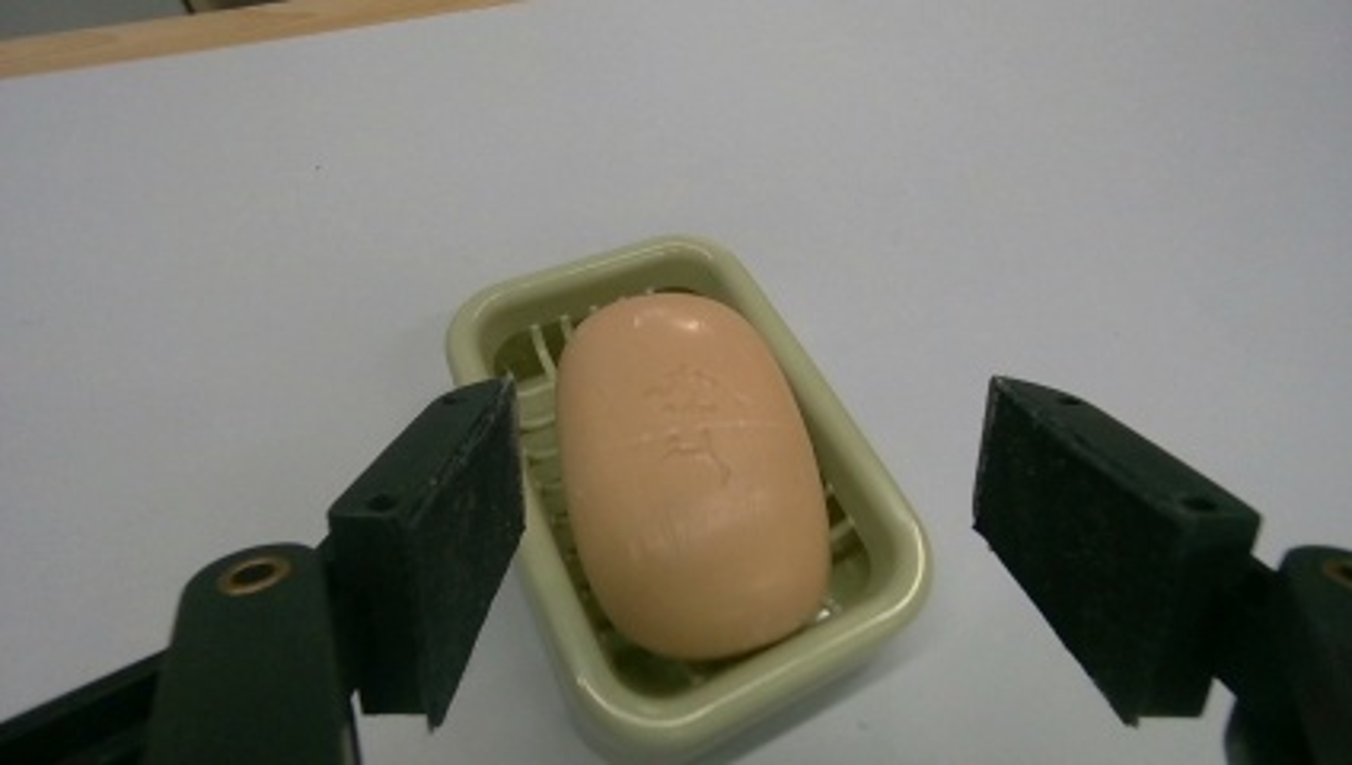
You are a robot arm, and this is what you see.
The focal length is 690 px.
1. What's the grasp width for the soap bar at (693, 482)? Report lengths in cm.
Around 5.4 centimetres
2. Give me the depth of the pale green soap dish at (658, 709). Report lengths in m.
Around 0.130 metres
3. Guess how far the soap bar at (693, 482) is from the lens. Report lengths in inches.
Around 5.6 inches
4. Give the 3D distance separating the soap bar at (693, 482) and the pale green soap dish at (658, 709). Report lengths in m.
Around 0.043 metres
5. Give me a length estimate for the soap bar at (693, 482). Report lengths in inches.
Around 3.3 inches
